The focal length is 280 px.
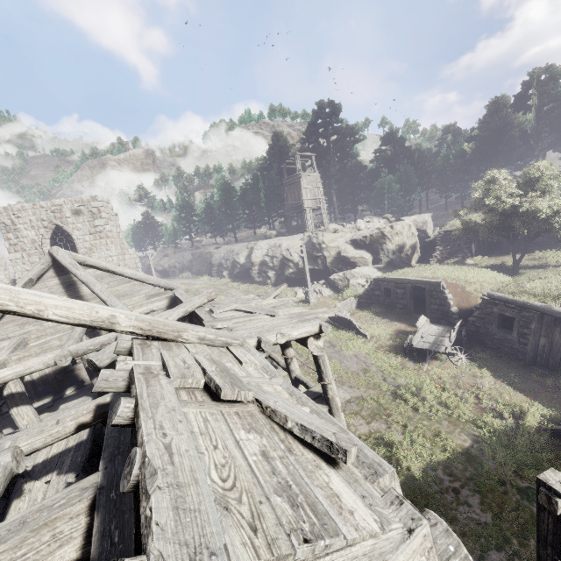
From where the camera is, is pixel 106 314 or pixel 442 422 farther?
pixel 442 422

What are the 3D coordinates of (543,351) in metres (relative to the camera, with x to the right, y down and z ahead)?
(11.25, 3.02, 12.02)

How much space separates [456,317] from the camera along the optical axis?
15.3m

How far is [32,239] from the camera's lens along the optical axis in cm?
1808

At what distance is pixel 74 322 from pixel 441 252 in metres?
28.6

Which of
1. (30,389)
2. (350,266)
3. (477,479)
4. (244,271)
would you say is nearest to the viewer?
(477,479)

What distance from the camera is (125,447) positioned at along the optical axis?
3951mm

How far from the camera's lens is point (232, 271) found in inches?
1479

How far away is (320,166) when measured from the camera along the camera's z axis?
3794cm

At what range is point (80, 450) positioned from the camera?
24.1 ft

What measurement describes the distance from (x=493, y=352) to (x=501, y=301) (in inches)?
99.3

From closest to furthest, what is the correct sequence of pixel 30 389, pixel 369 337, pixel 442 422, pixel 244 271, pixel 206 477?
pixel 206 477
pixel 442 422
pixel 30 389
pixel 369 337
pixel 244 271

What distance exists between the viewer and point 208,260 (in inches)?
1667

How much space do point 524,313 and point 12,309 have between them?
16.9 m

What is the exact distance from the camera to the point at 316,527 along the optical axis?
2.07m

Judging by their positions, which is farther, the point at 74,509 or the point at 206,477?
the point at 74,509

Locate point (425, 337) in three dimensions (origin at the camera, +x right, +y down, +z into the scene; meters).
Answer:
(7.43, 2.94, 14.38)

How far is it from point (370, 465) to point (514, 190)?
21807 mm

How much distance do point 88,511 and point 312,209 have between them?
106ft

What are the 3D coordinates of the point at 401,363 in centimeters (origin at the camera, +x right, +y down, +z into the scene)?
(594, 406, 1373)

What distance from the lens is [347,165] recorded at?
37562mm

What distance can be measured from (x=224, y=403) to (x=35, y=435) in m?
3.99

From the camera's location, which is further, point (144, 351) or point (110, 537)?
point (144, 351)
